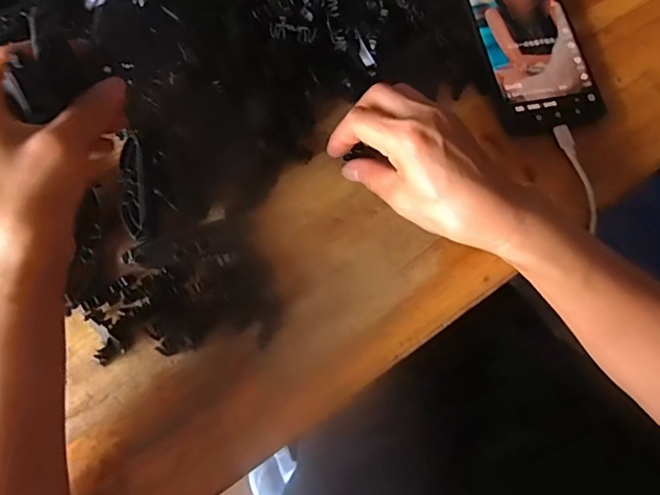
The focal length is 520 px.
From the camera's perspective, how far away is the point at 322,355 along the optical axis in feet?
1.08

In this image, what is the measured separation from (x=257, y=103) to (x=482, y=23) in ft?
0.61

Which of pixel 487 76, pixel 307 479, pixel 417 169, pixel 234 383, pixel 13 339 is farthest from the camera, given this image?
pixel 307 479

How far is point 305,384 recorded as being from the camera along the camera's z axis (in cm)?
32.5

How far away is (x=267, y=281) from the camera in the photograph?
338mm

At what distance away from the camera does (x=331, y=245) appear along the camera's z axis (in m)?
0.34

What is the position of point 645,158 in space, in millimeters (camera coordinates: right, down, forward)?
(231, -67, 375)

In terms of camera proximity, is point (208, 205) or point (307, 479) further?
point (307, 479)

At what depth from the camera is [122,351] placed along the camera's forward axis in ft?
1.06

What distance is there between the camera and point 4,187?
0.23m

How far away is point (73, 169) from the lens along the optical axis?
244 mm

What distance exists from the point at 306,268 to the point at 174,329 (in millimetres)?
88

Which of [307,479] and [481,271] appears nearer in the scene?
[481,271]

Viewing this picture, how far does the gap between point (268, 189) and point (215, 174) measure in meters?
0.04

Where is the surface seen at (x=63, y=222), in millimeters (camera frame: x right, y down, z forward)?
(-126, -13, 247)

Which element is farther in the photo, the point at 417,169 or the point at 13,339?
the point at 417,169

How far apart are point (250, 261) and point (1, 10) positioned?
250 millimetres

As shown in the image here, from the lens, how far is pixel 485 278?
0.34 m

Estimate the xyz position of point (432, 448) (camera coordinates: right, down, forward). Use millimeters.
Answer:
(72, 138, 396)

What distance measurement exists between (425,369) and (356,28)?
0.847 feet

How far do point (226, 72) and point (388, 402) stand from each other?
268 millimetres

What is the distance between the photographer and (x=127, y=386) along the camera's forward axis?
12.76 inches

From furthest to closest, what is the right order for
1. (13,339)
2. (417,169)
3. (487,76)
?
1. (487,76)
2. (417,169)
3. (13,339)
